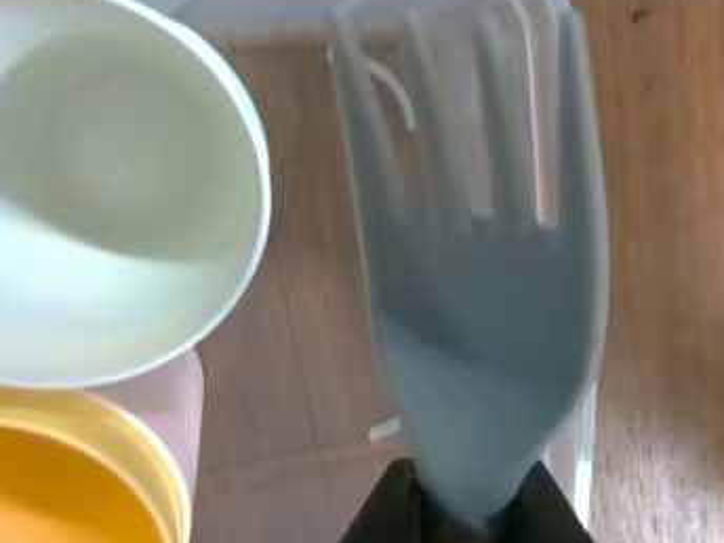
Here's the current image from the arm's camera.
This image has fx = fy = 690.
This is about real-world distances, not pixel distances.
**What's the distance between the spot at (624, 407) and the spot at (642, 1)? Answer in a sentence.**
Going straight from the spot at (624, 407) to the spot at (642, 1) covers 16.5 cm.

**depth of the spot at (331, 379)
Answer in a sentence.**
In camera coordinates, the spot at (331, 379) has a depth of 26.8 cm.

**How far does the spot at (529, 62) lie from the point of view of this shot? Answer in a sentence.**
Looking through the camera, the spot at (529, 62) is about 23.7 cm away.

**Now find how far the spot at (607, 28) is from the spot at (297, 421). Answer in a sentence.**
The spot at (607, 28) lies at a distance from the spot at (297, 421) of about 18.8 cm.

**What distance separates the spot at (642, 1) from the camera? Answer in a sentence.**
The spot at (642, 1) has a depth from the camera of 23.3 cm.

